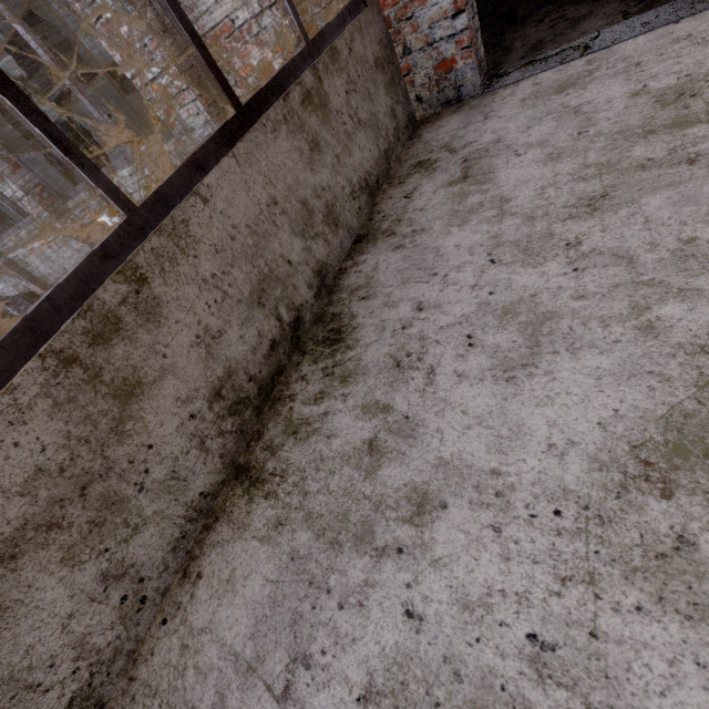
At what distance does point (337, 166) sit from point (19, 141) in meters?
6.63

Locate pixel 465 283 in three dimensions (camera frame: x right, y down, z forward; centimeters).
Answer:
(48, -31, 153)

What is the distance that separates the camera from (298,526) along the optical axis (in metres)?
1.20

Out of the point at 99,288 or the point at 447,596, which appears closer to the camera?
the point at 447,596

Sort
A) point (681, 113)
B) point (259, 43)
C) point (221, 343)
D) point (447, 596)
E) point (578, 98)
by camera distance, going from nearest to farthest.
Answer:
point (447, 596)
point (221, 343)
point (681, 113)
point (578, 98)
point (259, 43)

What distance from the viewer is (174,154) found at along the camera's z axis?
4.12m

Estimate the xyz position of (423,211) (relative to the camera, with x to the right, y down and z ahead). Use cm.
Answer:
(40, -82, 203)

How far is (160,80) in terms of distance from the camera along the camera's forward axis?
3199mm

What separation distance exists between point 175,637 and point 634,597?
1.32 metres

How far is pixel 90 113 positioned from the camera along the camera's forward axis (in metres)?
17.6

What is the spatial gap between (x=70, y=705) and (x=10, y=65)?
561 inches

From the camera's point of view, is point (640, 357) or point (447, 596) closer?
point (447, 596)

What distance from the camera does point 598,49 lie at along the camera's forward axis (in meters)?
2.20

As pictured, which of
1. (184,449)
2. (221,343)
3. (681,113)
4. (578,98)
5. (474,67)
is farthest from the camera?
(474,67)

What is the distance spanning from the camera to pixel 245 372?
5.08 ft

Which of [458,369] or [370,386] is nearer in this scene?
[458,369]

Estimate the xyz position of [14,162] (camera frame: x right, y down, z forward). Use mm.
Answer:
(-5290, -2995, 5523)

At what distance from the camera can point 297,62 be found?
1792mm

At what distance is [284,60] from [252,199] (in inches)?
85.7

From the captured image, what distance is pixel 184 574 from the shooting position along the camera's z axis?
1.30 m

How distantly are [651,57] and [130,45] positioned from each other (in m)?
3.84

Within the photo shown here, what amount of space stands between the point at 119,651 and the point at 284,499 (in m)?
0.69

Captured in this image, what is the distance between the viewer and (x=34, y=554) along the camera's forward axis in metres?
0.98
